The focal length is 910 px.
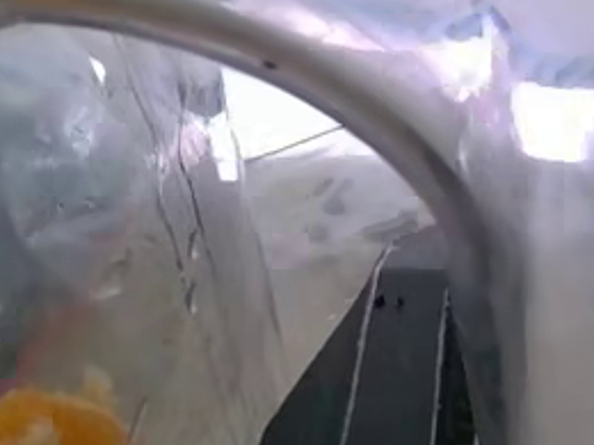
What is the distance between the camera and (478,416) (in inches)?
2.94

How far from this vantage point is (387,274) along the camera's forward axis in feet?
0.242

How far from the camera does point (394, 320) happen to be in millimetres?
71

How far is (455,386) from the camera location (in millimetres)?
68

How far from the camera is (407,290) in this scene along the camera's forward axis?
2.84 inches

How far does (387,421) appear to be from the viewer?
2.52 inches
